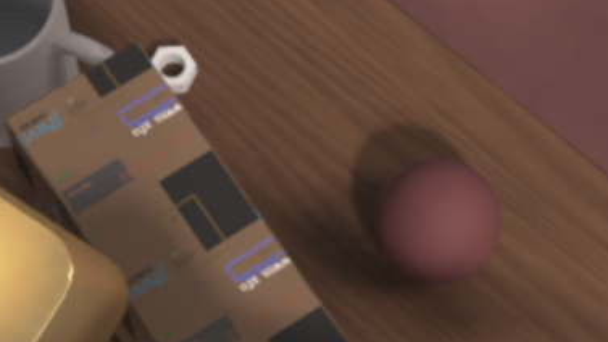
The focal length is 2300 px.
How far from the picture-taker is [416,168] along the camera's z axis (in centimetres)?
101.9

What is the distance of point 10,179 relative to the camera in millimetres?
1067

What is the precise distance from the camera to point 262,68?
1.088 meters

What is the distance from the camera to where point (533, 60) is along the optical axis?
202.5 cm

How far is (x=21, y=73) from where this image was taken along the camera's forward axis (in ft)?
3.292

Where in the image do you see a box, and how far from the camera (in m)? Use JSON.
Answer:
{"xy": [207, 297], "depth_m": 0.871}

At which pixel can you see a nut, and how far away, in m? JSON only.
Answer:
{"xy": [181, 58], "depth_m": 1.081}

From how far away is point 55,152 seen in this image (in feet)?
2.925
